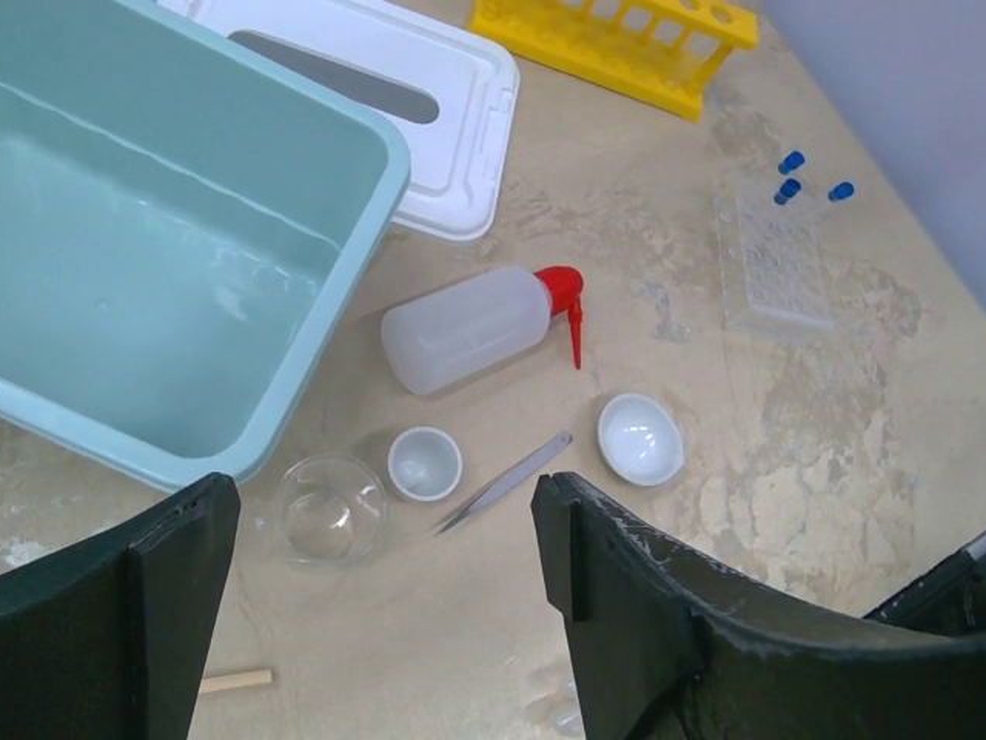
Which way should the end effector shift to line up with the wooden stick at (245, 679), left or right?
Answer:
Left
Q: how far are the fingertips from the teal tub at (82, 201)?
Answer:
38.7 cm
So is the red cap at (563, 281) left of the fingers, or right of them?
Answer:
Right
distance left right from fingers to the tiny white bowl at (640, 440)?
Answer:
15.5 cm right
Along the gripper's pointing direction, would the red cap at (563, 281) lie beyond a 22 cm advance? True or false?
Answer:
True
